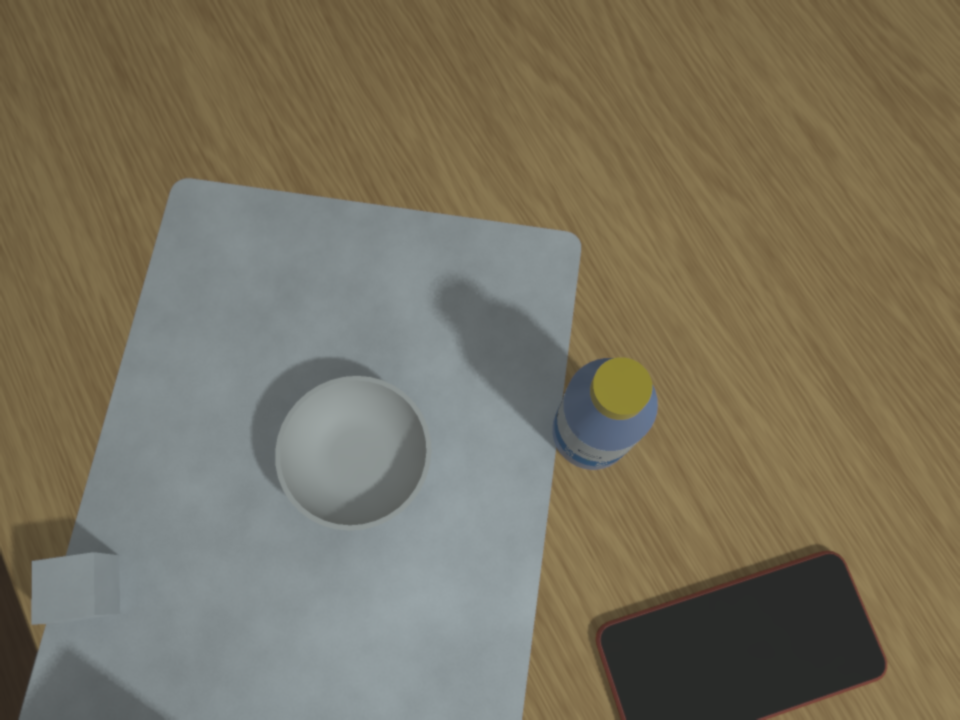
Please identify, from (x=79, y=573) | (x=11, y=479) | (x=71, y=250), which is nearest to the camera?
(x=79, y=573)

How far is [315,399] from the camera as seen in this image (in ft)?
1.66

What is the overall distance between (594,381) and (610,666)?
7.08 inches

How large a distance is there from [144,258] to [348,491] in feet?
0.71

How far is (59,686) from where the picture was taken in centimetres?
47.8

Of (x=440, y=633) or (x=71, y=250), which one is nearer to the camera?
(x=440, y=633)

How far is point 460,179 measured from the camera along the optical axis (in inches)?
22.57

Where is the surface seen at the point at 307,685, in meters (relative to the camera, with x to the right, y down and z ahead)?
(-0.101, 0.191, 0.479)

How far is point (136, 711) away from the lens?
1.556ft

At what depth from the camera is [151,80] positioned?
594mm

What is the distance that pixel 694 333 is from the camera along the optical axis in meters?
0.54

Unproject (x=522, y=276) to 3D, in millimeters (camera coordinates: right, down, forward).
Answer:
(29, -57, 553)

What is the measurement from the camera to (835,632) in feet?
1.58

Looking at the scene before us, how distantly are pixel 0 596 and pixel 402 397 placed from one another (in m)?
1.19

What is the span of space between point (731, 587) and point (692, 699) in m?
0.07

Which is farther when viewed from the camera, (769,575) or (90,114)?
(90,114)

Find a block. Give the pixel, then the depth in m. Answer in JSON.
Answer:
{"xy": [75, 588], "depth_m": 0.460}

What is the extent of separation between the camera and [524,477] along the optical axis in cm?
51.4
